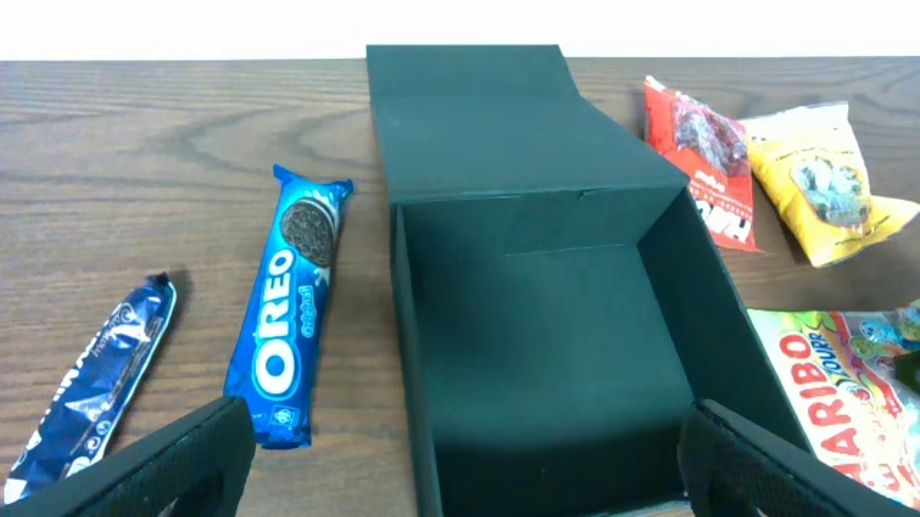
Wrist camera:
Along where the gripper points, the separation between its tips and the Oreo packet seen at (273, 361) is 0.138 m.
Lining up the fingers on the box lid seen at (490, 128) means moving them 0.021 m right and 0.003 m up.
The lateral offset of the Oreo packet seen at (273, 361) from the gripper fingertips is 0.106 m left.
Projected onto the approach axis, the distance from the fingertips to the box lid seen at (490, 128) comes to 0.303 m.
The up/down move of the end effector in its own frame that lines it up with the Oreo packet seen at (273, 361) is 0.094 m down.
